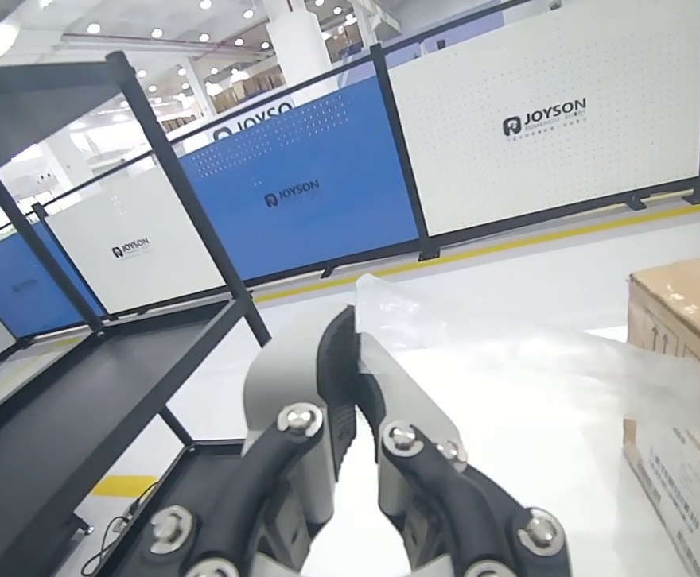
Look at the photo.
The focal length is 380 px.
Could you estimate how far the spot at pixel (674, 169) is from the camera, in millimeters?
2026
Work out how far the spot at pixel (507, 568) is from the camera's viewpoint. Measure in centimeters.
5.5
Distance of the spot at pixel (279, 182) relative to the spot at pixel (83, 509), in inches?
79.5
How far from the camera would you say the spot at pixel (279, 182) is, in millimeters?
2506
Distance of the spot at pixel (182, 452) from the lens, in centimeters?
83.5
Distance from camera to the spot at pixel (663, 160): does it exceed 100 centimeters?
yes
